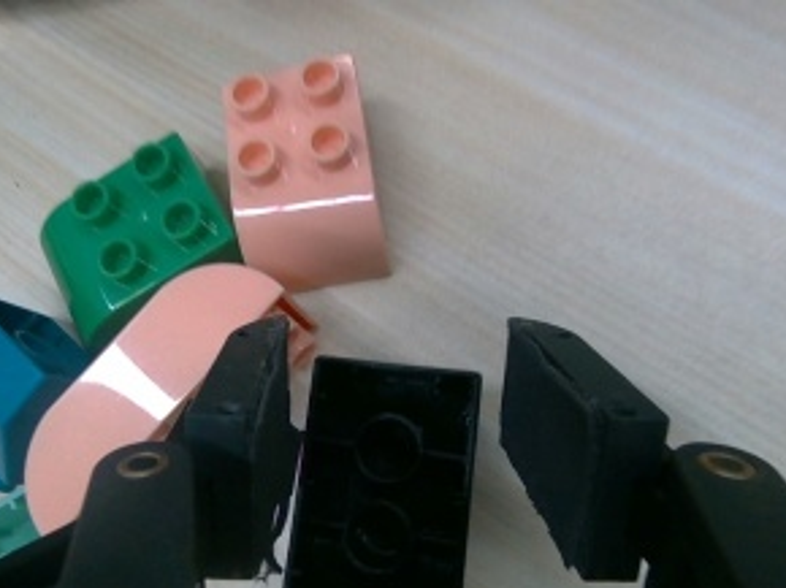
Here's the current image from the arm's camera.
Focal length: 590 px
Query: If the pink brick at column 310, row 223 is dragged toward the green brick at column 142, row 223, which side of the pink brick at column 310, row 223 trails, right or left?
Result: right
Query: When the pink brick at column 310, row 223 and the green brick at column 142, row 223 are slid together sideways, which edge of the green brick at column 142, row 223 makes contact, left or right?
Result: right
